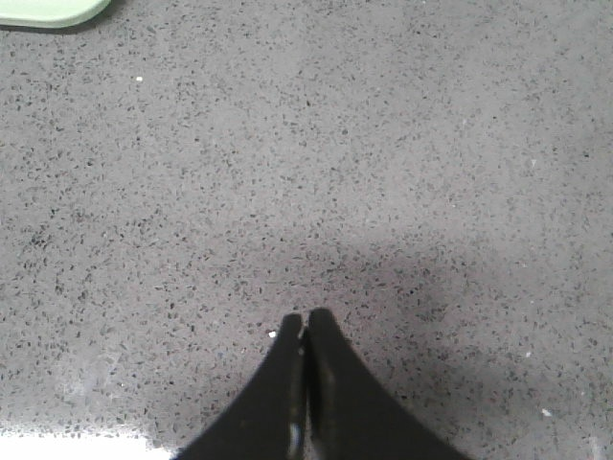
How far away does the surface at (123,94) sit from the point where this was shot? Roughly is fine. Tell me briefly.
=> The depth is 259 millimeters.
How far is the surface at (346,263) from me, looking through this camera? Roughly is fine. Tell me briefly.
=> Approximately 245 millimeters.
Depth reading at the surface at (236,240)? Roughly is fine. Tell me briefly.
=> Approximately 241 millimeters.
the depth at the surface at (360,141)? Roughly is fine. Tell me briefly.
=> Estimated at 268 millimeters.
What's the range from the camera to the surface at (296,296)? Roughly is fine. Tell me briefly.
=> It's about 236 millimeters away.
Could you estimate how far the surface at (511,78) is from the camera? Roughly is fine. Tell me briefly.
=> 294 millimeters, roughly.
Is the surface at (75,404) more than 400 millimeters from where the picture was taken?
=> No.
